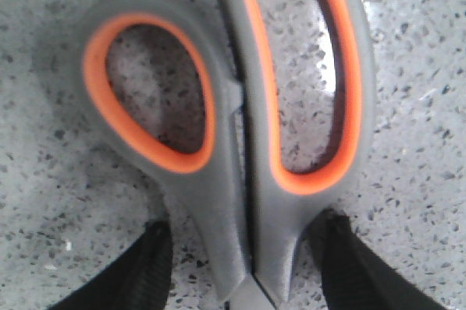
1. From the tips of the fingers, how far is it to the scissors at x=233, y=127?
a) 6.2 centimetres
b) 3.9 centimetres
b
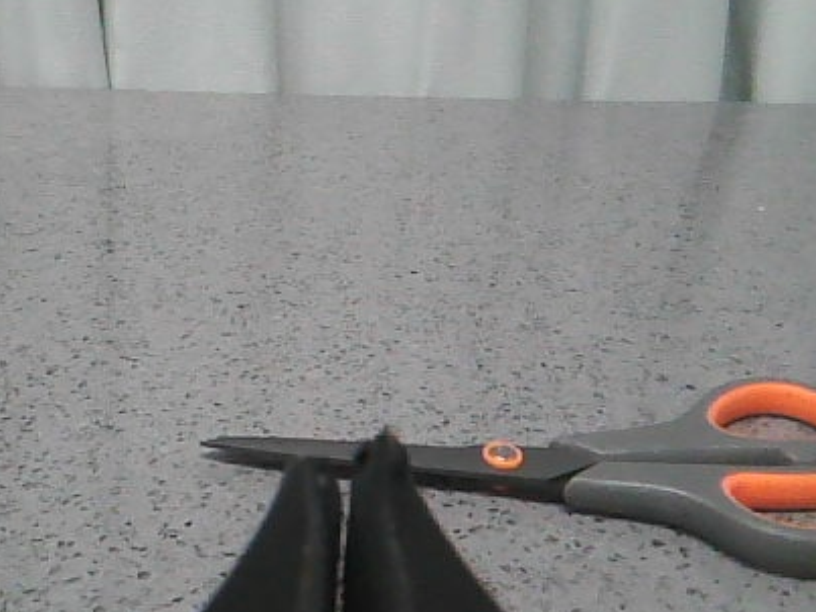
2. From the tips of the fingers, how far is it to the whole scissors at x=650, y=471?
a) 8.9 centimetres
b) 4.7 centimetres
c) 31.8 centimetres
d) 16.8 centimetres
d
